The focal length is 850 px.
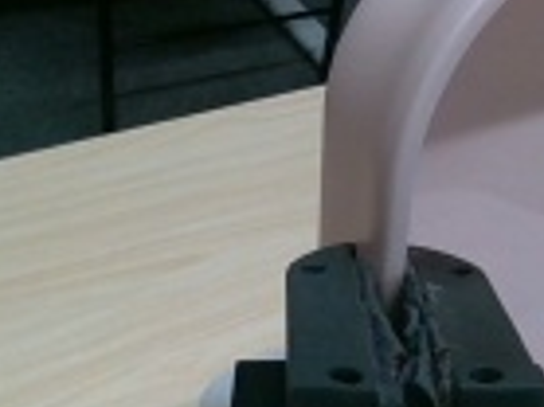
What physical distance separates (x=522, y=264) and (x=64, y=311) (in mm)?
279

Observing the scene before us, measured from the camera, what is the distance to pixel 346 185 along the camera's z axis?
115mm

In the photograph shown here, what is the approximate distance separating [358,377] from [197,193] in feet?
1.34

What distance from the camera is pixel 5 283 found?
0.42 m

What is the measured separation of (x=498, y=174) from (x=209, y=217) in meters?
0.31

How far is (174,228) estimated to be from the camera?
458 millimetres

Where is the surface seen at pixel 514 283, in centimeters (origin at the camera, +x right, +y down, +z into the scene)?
(5.2, 1.7, 17.8)

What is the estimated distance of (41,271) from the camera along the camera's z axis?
0.43m

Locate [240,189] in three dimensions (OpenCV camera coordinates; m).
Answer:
(-0.017, -0.007, 0.488)

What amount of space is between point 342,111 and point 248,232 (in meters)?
0.35

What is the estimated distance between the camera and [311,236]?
1.527ft

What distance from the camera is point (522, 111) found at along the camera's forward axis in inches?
6.31

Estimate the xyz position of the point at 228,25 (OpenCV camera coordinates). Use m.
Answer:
(-0.086, -0.362, 1.792)

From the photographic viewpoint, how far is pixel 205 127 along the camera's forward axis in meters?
0.53

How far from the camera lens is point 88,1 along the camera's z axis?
1854 mm

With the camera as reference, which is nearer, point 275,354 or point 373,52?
point 373,52

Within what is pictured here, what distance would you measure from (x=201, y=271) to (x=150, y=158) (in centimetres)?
9.6

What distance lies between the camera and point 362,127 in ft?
0.36
